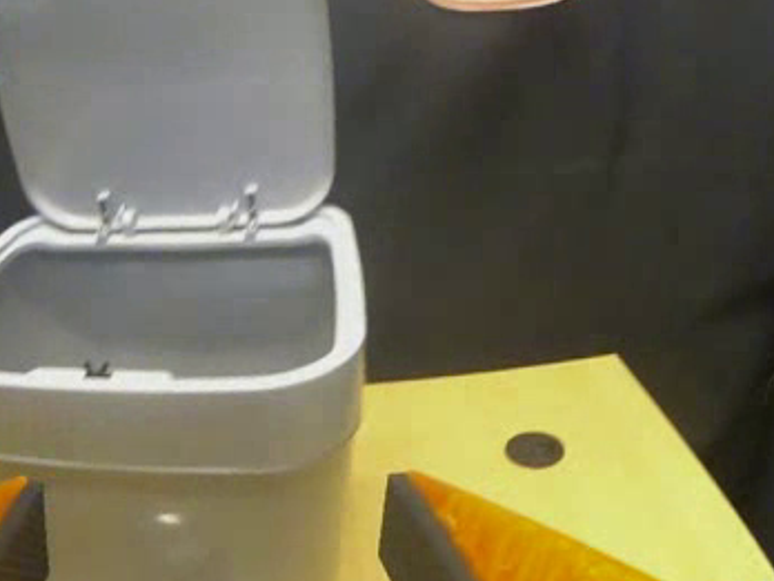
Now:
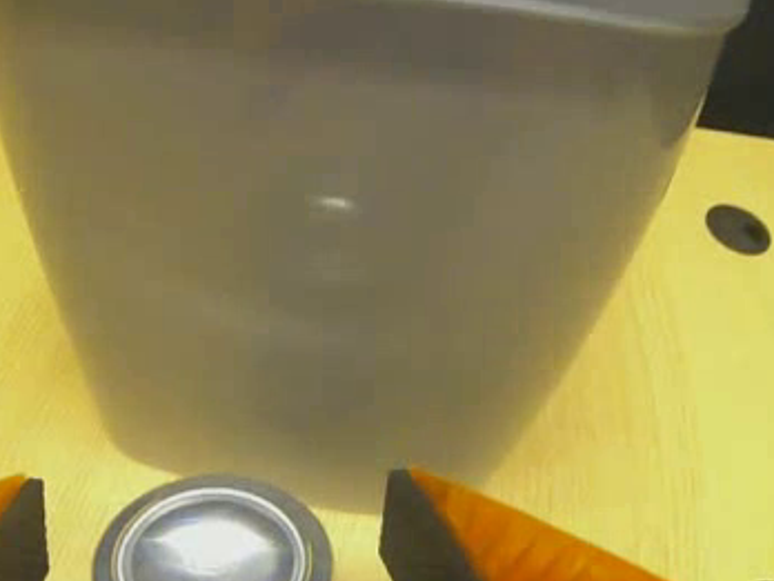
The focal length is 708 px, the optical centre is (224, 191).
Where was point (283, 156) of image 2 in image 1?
[130, 529]
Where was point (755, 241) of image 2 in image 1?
[550, 455]
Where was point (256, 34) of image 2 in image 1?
[104, 481]
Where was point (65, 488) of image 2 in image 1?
out of view
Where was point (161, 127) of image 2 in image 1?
[64, 519]
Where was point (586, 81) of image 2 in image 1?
[272, 488]
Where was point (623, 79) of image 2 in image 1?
[292, 484]
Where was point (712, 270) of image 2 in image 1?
[511, 493]
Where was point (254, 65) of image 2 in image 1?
[106, 493]
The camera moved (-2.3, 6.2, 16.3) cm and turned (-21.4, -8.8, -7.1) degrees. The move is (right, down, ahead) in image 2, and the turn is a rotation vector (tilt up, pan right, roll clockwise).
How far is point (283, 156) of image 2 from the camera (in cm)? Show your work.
Match in image 1: (130, 529)
Lens distortion: too large to triangulate
Depth ≈ 16.6 cm
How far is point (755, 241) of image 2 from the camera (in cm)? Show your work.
Match in image 1: (550, 455)
Lens distortion: too large to triangulate
Depth ≈ 40.0 cm
